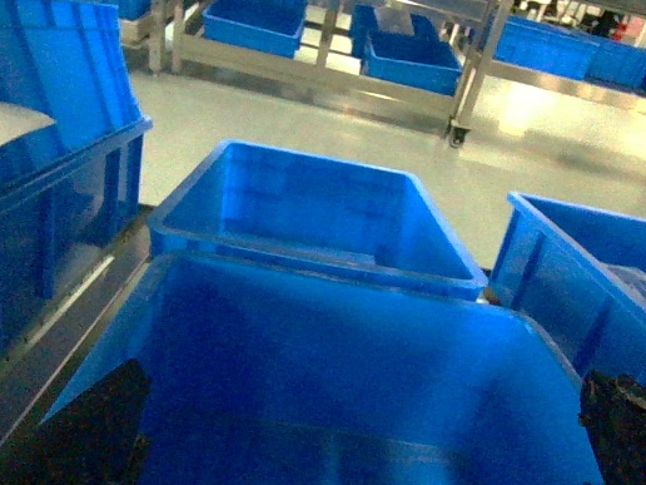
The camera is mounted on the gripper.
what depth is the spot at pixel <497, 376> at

43.4 cm

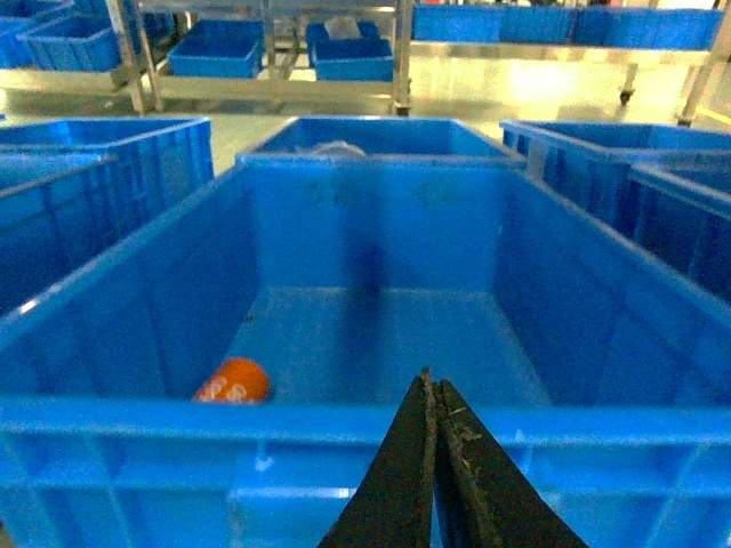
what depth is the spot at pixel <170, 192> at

75.8 cm

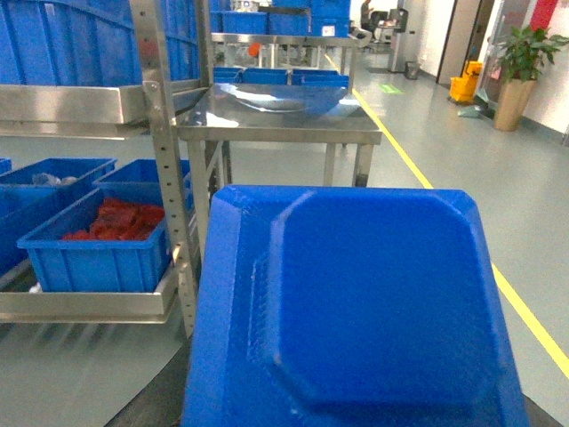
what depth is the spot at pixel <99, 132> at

74.3 cm

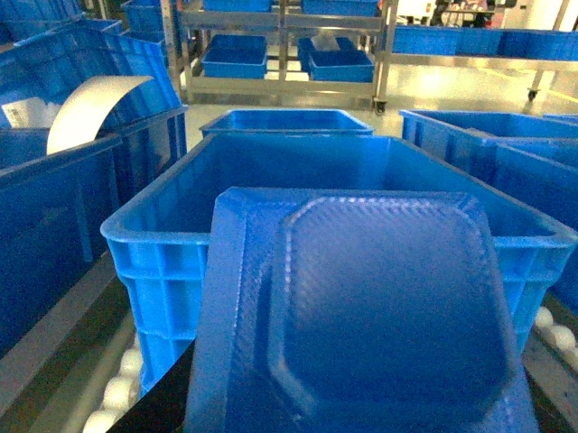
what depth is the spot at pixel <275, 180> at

64.0 cm

